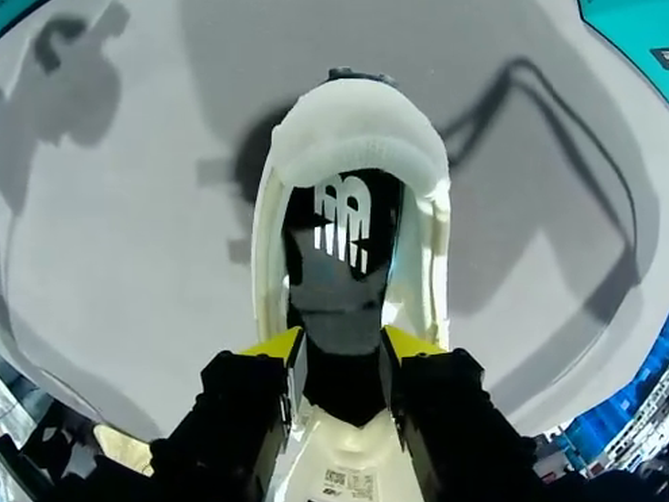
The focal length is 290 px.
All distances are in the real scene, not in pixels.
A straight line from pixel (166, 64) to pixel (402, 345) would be 0.22 m long.
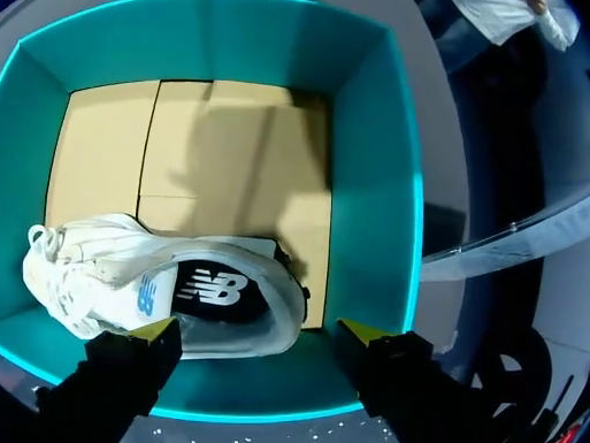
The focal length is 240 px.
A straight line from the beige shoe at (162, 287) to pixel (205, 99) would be 0.21 m long.
